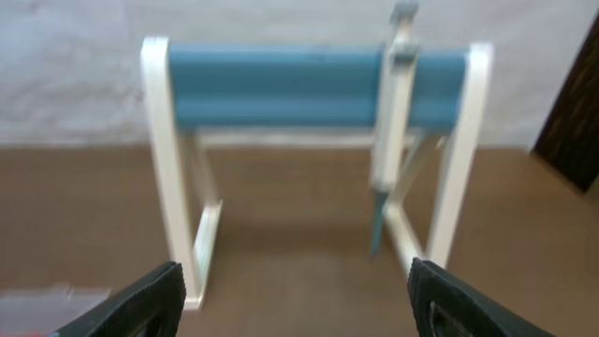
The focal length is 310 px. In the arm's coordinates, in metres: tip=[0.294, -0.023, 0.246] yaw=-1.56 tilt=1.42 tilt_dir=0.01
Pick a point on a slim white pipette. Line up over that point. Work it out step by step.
Slim white pipette: at (392, 132)
Spot straight below the gripper: below the picture
Offset right in the picture ≈ 0.078 m
Offset up in the picture ≈ 0.172 m
Picture right, in the arm's axes = (cos(yaw), sin(yaw)) = (cos(-1.56), sin(-1.56)) = (0.011, -1.000)
Picture up, in the arm's axes = (-sin(yaw), cos(yaw)) = (1.000, 0.011)
Move = offset right × picture right + offset up × picture up = 0.078 × (0.011, -1.000) + 0.172 × (1.000, 0.011) = (0.173, -0.076) m
New position = tip + move = (0.294, -0.023) + (0.173, -0.076) = (0.467, -0.099) m
Length of the move = √(0.173² + (-0.076)²) = 0.189 m
Lined up already (within 0.02 m)? 0.189 ≥ 0.02, so no
